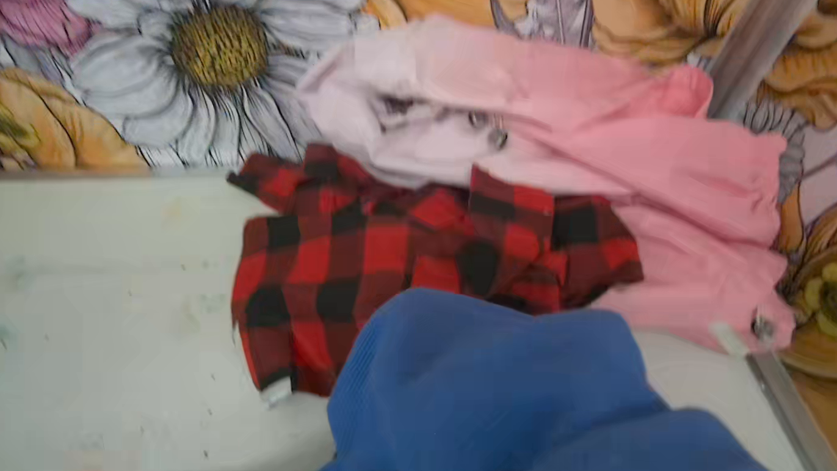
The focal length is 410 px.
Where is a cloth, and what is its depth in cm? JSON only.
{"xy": [603, 127], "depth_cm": 35.1}
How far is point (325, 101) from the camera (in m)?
0.363
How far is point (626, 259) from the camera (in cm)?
32.1
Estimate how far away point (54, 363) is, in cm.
35.8
